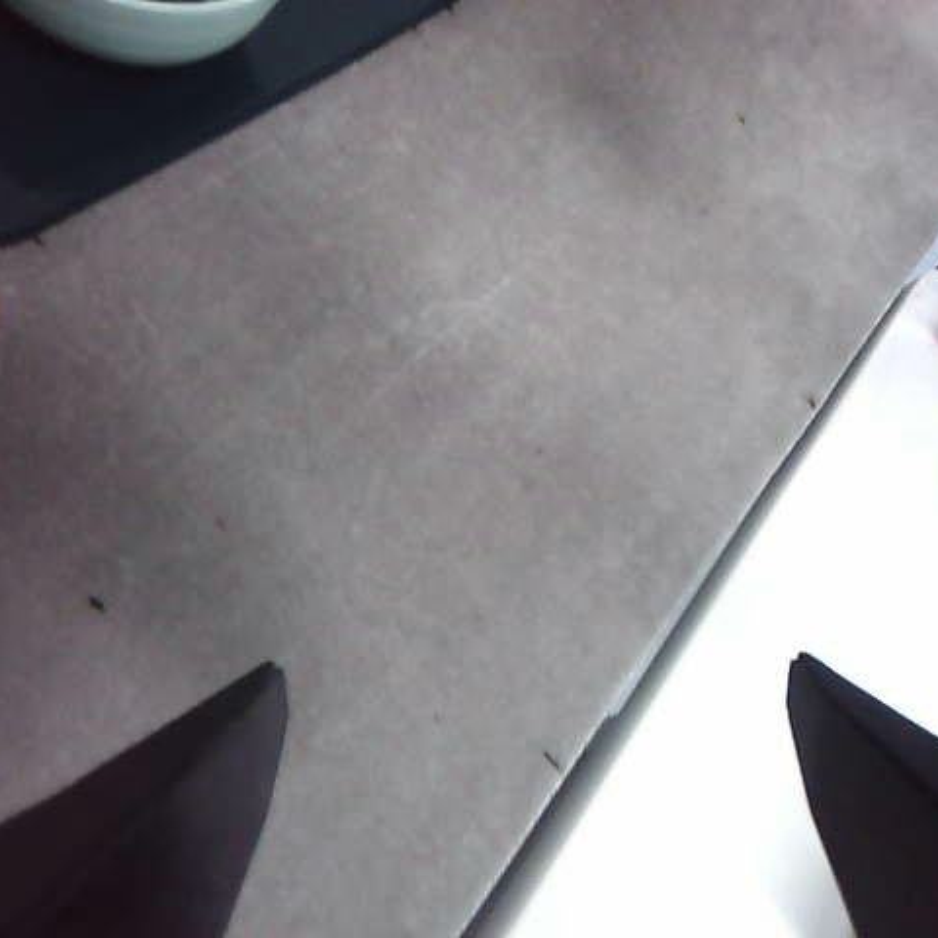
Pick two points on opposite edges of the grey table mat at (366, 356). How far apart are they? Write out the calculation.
True size ≈ 26.0 cm
Edges: (125, 191), (693, 580)
Size in the image = √((693 − 125)² + (580 − 191)²) = 688 px
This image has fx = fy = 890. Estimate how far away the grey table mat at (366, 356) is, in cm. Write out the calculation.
Distance from the camera = focal length × true size / size in the image = 890 × 26.0 / 688 = 33.6 cm
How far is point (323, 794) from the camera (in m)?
0.281
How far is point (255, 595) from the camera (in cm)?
29.0
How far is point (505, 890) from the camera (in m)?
0.299
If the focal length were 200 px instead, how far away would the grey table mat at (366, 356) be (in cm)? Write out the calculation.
Distance from the camera = focal length × true size / size in the image = 200 × 26.0 / 688 = 7.6 cm
